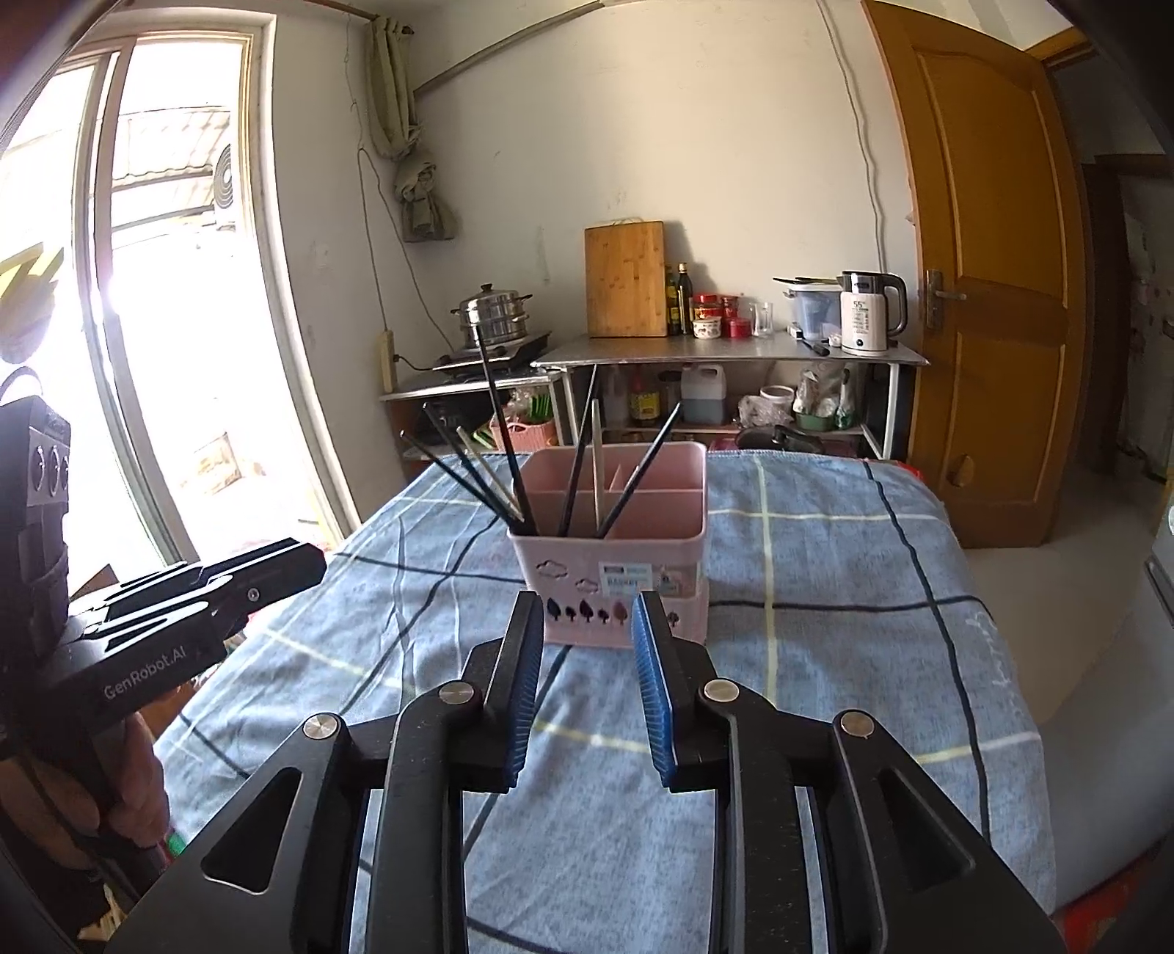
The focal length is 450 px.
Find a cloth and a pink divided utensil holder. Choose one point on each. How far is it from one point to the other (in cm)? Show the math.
Cloth: pixel (825, 614), depth: about 34.1 cm
Pink divided utensil holder: pixel (588, 581), depth: about 33.7 cm
Difference across the image: about 20.9 cm
Depth difference = 34.1 - 33.7 = 0.4 cm
Straight-line distance = sqrt(difference across the image^2 + depth difference^2) = sqrt(20.9^2 + 0.4^2) = 20.9 cm
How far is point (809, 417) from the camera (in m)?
1.42
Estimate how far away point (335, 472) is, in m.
1.46
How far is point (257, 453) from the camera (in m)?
2.96
